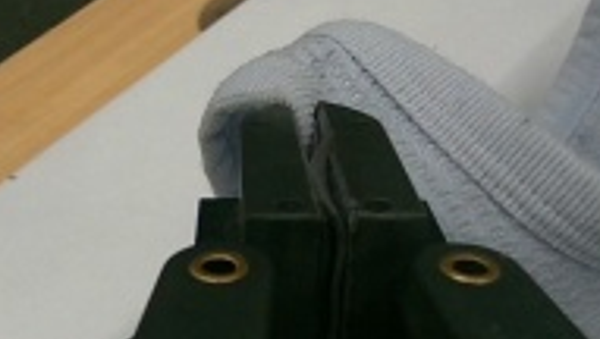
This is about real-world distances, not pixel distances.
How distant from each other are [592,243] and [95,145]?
0.735 feet

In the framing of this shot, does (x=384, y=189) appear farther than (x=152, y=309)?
Yes

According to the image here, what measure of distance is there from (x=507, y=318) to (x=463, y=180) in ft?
0.173

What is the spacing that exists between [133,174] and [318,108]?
0.178 m

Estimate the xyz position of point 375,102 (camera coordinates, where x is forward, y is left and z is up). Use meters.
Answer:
(0.123, -0.013, 0.012)

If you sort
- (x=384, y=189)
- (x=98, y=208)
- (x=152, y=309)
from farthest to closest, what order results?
1. (x=98, y=208)
2. (x=384, y=189)
3. (x=152, y=309)

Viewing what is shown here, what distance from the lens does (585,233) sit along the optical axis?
0.116 metres

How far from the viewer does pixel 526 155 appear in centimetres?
11.6

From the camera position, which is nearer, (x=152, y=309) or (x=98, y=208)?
(x=152, y=309)

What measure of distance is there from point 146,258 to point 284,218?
181mm

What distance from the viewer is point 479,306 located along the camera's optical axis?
70mm

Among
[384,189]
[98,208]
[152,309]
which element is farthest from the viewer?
[98,208]

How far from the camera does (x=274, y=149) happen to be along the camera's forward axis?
0.330ft

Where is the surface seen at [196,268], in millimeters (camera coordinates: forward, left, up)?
(76, 12, -11)

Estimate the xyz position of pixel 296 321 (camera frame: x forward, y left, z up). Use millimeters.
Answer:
(86, 1, -19)

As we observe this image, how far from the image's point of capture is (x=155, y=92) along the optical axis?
0.310 m

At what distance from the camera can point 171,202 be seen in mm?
269

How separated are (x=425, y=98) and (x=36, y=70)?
29.4 cm

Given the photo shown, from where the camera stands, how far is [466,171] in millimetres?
118

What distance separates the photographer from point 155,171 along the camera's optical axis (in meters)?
0.280

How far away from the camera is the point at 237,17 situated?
33.9 cm
